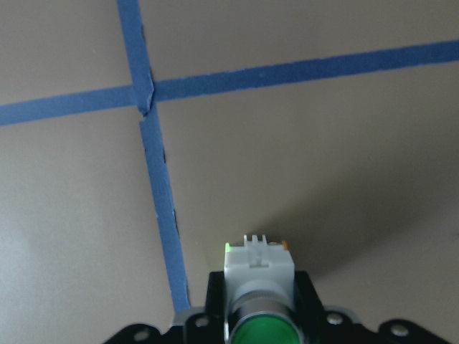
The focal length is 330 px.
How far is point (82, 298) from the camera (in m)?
0.18
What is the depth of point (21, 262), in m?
0.18
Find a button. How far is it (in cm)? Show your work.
Pixel: (258, 267)
Edge pixels: (224, 289), (294, 289)
Apparent size = 294 − 224 = 70 px
Real size ≈ 2.9 cm
Depth = focal length × real size / apparent size = 330 × 2.9 / 70 = 13.7 cm
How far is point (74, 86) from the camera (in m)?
0.16
